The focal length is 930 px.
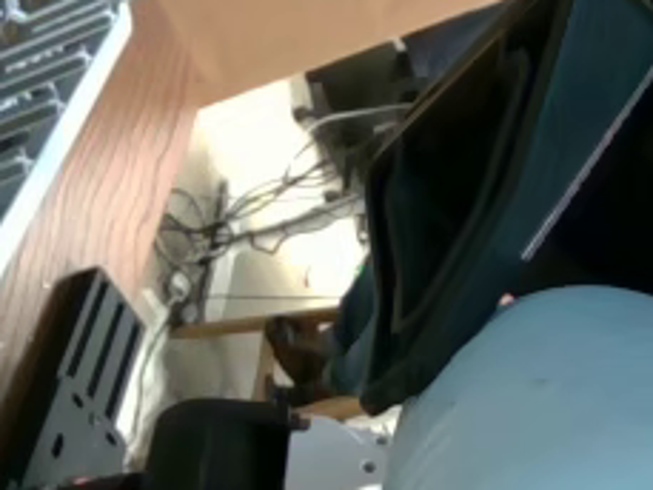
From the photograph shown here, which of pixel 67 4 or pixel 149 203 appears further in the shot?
pixel 149 203

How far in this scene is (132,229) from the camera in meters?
0.691

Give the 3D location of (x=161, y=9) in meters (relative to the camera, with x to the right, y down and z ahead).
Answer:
(-0.147, -0.208, 0.849)

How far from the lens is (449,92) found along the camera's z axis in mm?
179

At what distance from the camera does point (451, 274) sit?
0.146 meters

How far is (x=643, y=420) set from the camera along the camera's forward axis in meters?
0.080

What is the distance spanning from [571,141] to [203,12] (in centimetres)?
74.8

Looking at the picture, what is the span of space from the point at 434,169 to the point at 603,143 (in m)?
0.036

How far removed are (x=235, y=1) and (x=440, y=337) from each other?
755 millimetres

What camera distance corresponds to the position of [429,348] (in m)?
0.138

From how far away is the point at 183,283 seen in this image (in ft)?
8.984

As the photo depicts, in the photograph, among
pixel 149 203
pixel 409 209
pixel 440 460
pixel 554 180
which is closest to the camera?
pixel 440 460

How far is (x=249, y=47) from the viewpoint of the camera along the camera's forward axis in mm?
875

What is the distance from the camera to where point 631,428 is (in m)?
0.080

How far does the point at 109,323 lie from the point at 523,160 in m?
0.475

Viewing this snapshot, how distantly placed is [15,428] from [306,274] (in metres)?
2.755

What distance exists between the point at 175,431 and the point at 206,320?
91.40 inches

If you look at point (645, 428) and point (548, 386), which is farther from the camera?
point (548, 386)

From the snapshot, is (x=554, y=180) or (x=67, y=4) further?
(x=67, y=4)

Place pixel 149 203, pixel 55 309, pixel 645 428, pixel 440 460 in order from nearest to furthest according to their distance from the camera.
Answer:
pixel 645 428
pixel 440 460
pixel 55 309
pixel 149 203

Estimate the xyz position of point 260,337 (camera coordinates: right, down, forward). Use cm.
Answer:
(-18.3, 26.3, 259.2)

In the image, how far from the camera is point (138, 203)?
27.82 inches

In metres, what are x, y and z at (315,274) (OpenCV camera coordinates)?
(-0.039, 0.111, 3.290)
